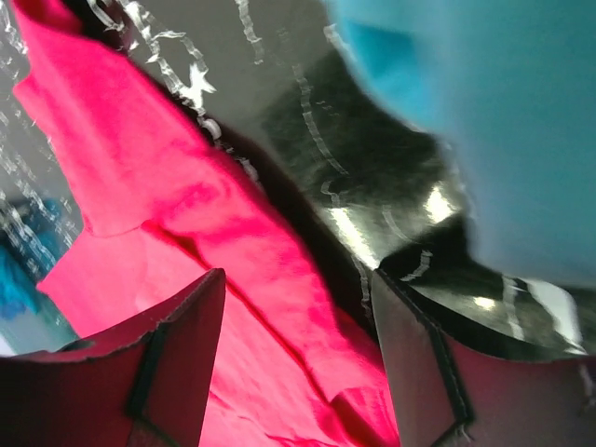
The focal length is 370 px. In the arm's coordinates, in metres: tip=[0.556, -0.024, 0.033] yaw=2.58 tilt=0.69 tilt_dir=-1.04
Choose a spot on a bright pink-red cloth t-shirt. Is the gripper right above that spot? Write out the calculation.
Bright pink-red cloth t-shirt: pixel (172, 211)
Where the gripper would land: (316, 257)
Offset right in the image ≈ -0.096 m
Offset up in the image ≈ -0.007 m, ignoring height (the point only appears above the landing spot because of the viewpoint)
Image right, in the arm's axes = (cos(yaw), sin(yaw)) = (cos(2.58), sin(2.58)) = (-0.846, 0.533)
Image up, in the arm's axes = (-sin(yaw), cos(yaw)) = (-0.533, -0.846)
Move = offset right · image right + offset up · image up = -0.096 · (-0.846, 0.533) + (-0.007) · (-0.533, -0.846) = (0.085, -0.045) m
Target = tip + move = (0.556, -0.024) + (0.085, -0.045) = (0.641, -0.069) m
Length of the move = √(0.085² + (-0.045)²) = 0.096 m
Lined up (within 0.02 m)? 0.096 ≥ 0.02, so no
